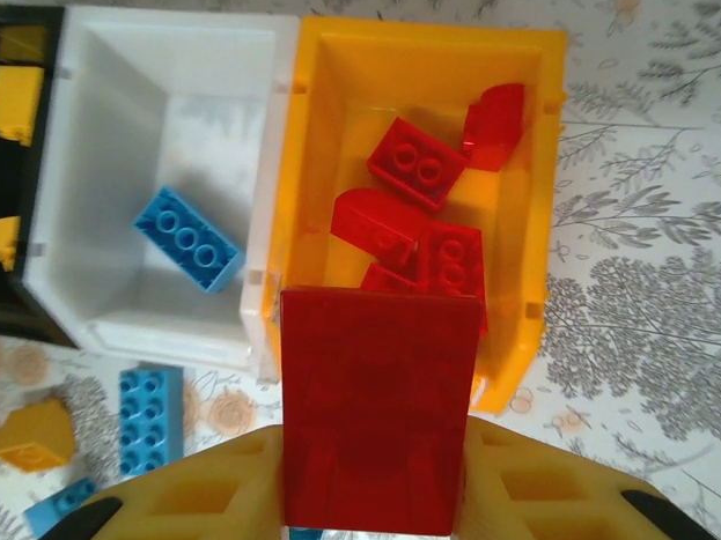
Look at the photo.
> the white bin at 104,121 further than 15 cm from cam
Yes
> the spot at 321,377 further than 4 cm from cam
Yes
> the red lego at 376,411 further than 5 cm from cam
Yes
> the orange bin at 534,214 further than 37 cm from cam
No
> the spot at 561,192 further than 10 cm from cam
Yes
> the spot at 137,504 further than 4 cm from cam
Yes
